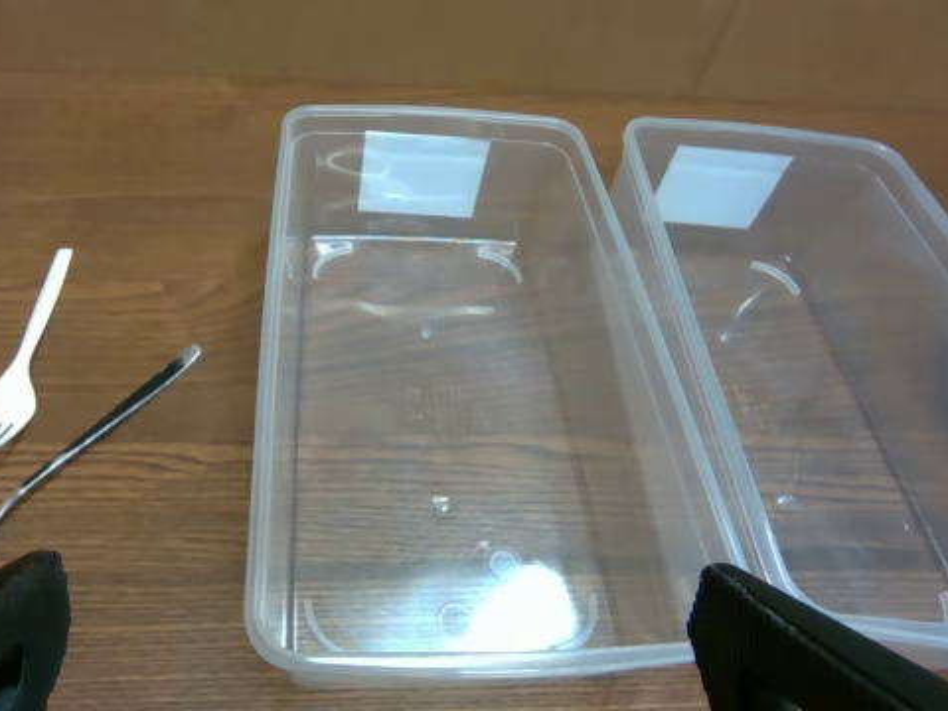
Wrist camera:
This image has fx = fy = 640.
Prompt: If this photo were cropped to just its left half, would most of the pale silvery utensil handle at 58,269 survive the crop? Answer in JSON.
Response: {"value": "yes"}

Prompt: Suppose the image is cut in two down the middle and only the right piece is saved. Is the pale silvery utensil handle at 58,269 in the saved piece? Answer in JSON.
Response: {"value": "no"}

